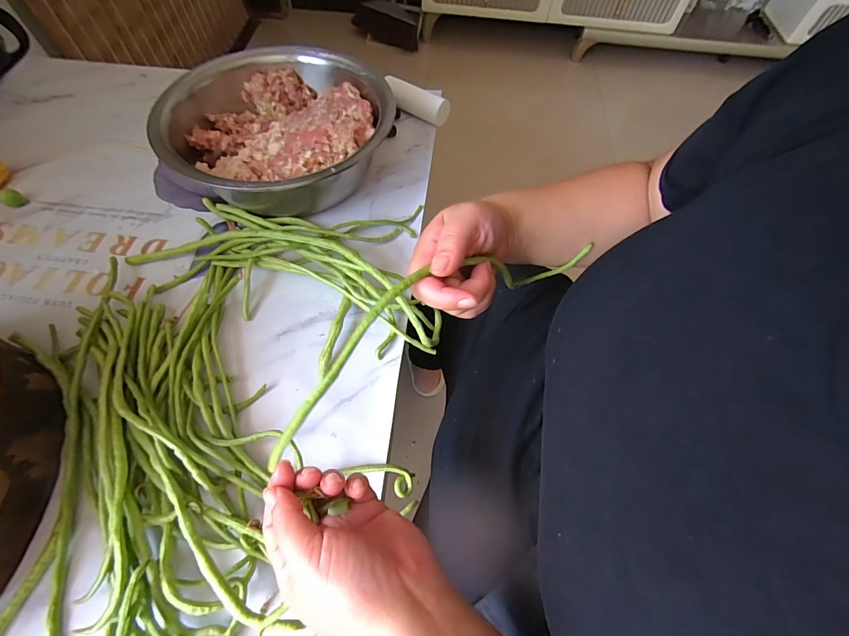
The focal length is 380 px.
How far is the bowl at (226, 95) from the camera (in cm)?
52.9
